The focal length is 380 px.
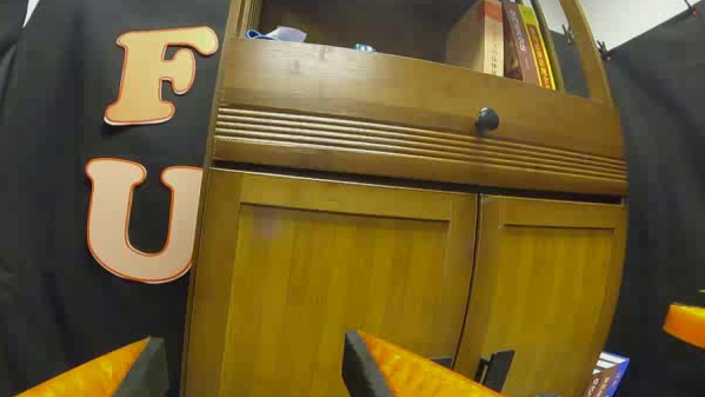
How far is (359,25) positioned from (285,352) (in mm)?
794

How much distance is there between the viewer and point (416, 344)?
37.7cm

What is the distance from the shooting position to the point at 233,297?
33.2 cm

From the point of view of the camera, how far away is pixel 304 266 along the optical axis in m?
0.353

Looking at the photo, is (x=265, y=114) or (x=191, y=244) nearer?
(x=265, y=114)

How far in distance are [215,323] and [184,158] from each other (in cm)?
60.8

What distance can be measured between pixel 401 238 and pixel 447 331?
0.437 ft

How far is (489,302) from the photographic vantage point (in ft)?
1.302

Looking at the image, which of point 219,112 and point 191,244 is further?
point 191,244

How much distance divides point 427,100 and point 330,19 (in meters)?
0.543

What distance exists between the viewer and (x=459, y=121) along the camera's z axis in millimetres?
408

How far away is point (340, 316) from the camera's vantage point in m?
0.360

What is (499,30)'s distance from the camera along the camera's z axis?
61.2cm

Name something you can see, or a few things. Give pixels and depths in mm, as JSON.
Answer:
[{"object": "drawer knob", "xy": [486, 119], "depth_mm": 395}, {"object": "shoe cabinet", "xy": [406, 211], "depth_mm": 382}]

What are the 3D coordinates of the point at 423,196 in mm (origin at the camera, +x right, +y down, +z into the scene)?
(74, -2, 387)

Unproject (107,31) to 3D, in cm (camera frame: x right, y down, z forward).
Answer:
(-65.5, -53.3, 78.4)

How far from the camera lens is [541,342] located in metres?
0.419

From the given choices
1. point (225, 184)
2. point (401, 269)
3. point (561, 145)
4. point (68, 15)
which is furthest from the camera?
point (68, 15)
